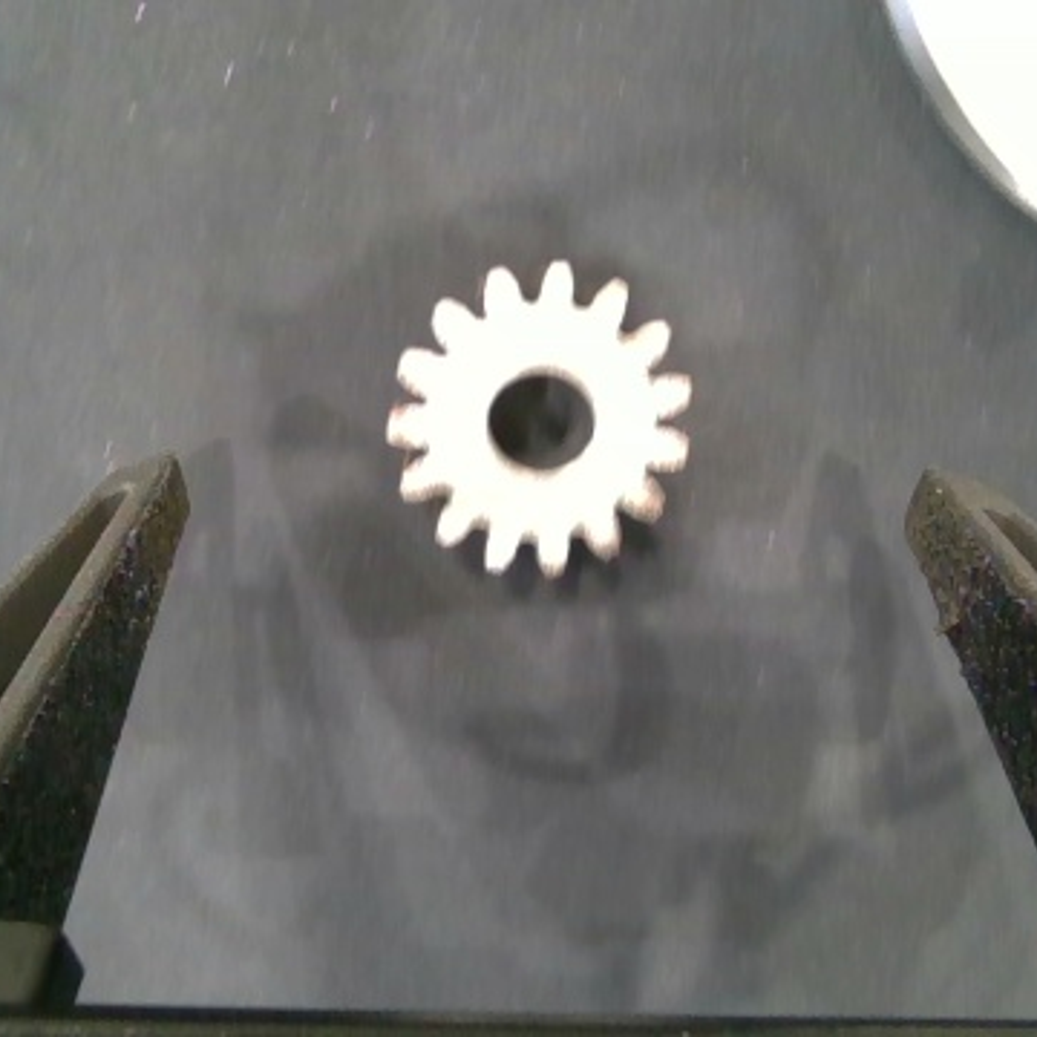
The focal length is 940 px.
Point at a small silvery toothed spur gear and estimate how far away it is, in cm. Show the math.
Pixel: (557, 344)
Edges: (532, 542), (545, 274)
Apparent span = sqrt((545 - 532)**2 + (542 - 274)**2) = 268 px
Actual span ~ 3.7 cm
Depth = focal length * actual span / apparent span = 940 * 3.7 / 268 = 13.0 cm
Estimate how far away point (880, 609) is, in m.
0.16
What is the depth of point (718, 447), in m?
0.16
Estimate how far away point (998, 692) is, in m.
0.10
